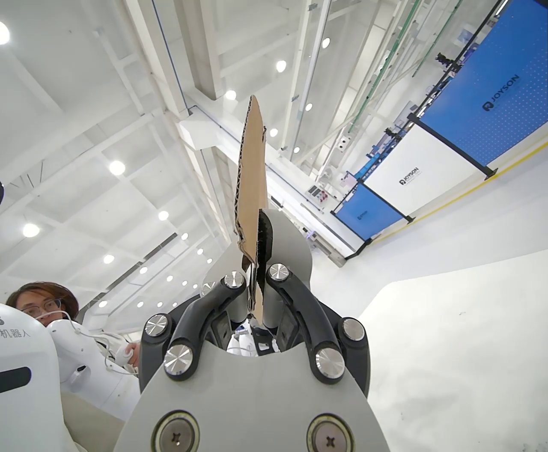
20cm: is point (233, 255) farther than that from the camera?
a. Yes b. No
b. No
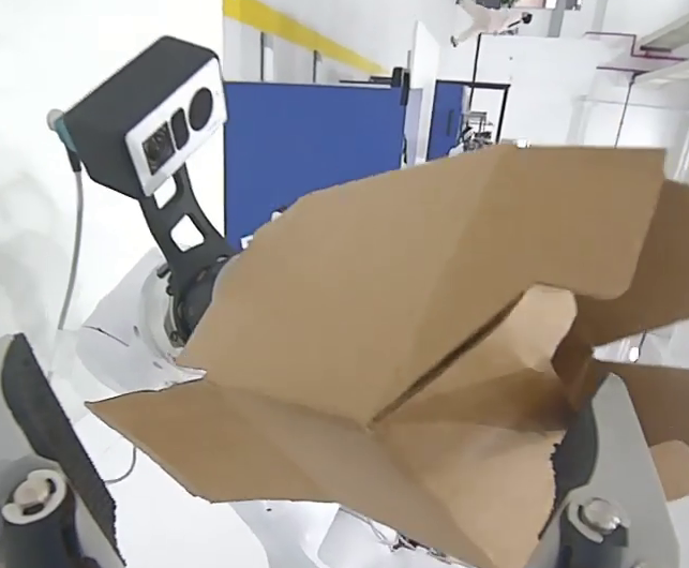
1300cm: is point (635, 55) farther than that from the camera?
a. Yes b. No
b. No
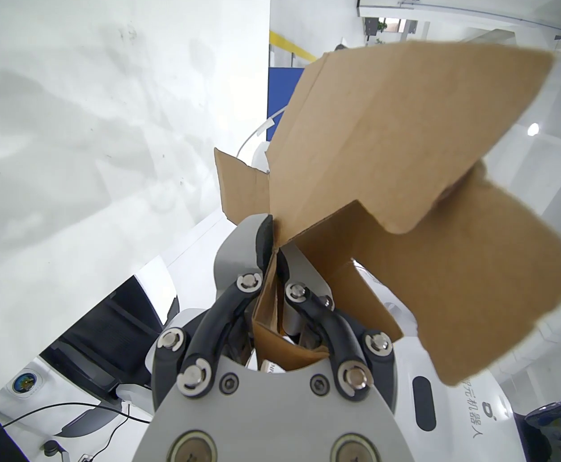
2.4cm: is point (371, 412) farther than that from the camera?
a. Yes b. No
a. Yes
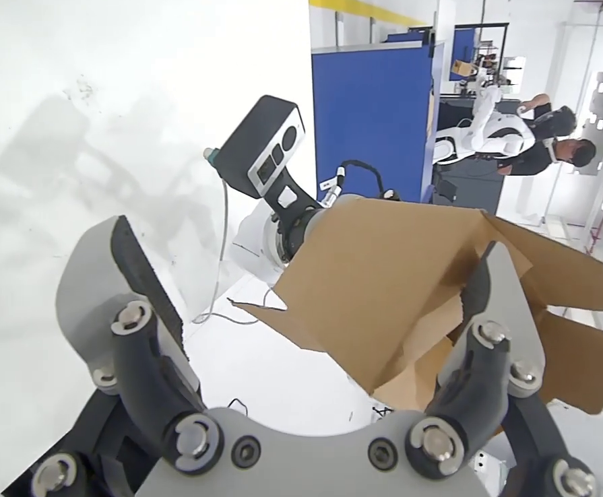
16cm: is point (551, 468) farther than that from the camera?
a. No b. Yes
a. No
